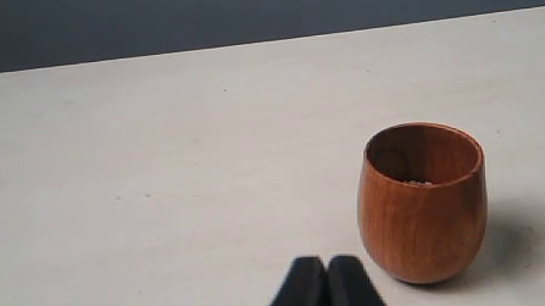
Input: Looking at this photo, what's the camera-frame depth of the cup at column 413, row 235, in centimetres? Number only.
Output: 32.5
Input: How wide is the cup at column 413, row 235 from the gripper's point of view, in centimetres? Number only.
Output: 7.0
